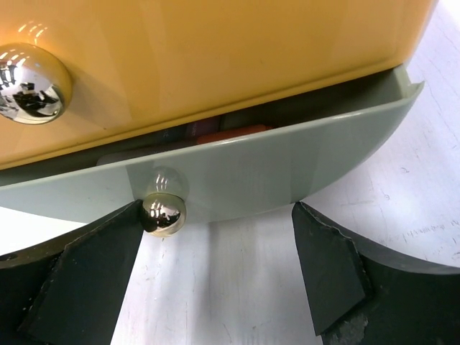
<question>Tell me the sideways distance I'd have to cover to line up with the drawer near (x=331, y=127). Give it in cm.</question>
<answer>3.9 to the right</answer>
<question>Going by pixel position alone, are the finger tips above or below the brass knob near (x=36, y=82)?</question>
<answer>below</answer>
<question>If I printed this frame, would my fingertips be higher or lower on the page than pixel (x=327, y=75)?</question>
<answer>lower</answer>
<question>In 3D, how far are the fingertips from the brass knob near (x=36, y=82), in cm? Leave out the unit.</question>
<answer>9.6</answer>
